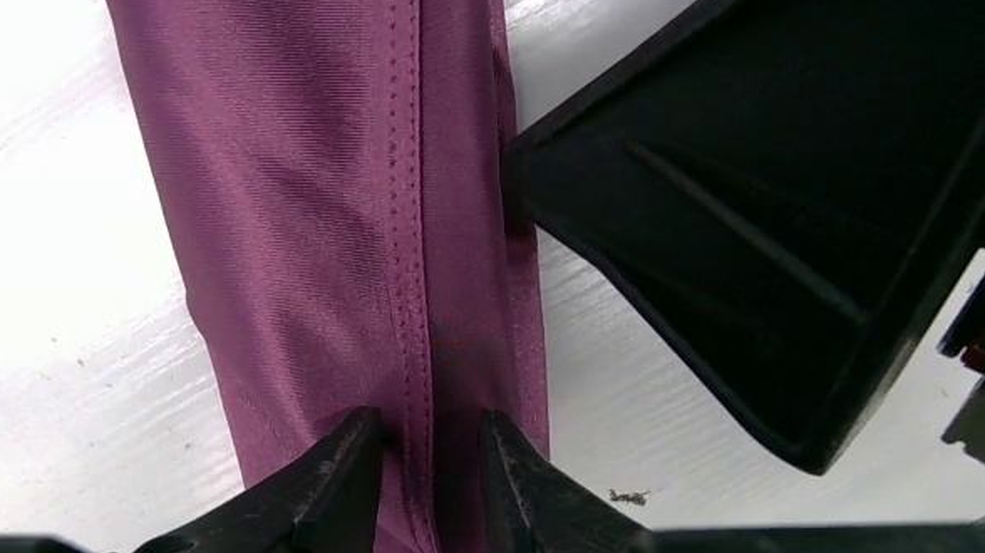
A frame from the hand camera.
> what's the forward distance to the fabric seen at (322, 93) from the fingertips along the approach axis
Approximately 0.050 m.
> How far laterally do the gripper fingers have to travel to be aligned with the fabric?
Left: 0.023 m.
